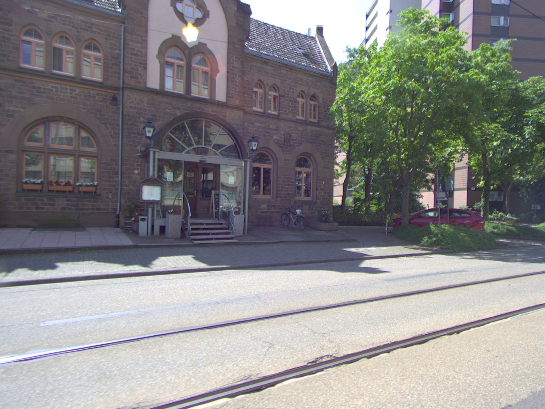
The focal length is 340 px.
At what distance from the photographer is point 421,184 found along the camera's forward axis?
31.3 meters

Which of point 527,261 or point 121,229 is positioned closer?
point 527,261

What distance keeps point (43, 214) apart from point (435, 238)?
15.1 metres

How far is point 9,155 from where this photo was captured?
1143cm

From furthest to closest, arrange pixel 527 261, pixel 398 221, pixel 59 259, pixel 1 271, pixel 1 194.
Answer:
1. pixel 398 221
2. pixel 1 194
3. pixel 527 261
4. pixel 59 259
5. pixel 1 271

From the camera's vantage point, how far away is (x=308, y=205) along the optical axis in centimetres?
1796

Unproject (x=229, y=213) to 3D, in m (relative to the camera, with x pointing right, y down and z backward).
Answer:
(-1.61, 0.32, -12.47)

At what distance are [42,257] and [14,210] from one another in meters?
5.06

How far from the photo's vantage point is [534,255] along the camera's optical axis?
1134 centimetres

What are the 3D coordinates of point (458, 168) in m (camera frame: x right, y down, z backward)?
(25.27, -4.70, -45.67)

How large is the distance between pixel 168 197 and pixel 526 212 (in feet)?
136

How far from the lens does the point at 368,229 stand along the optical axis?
19482 mm

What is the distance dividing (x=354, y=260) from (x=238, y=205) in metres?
5.21

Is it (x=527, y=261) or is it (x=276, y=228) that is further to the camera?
(x=276, y=228)

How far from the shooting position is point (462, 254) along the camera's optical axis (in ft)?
38.6

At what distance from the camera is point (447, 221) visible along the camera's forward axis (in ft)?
57.7

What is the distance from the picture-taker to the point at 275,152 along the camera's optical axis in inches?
662

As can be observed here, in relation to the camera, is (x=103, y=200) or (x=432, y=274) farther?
(x=103, y=200)

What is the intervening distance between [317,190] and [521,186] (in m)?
33.6

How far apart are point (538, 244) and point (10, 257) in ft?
65.8

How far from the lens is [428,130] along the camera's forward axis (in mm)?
15644

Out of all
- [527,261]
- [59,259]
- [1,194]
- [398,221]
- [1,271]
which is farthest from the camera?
[398,221]

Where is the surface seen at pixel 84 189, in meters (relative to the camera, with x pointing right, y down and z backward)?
(-7.11, -0.55, -12.70)
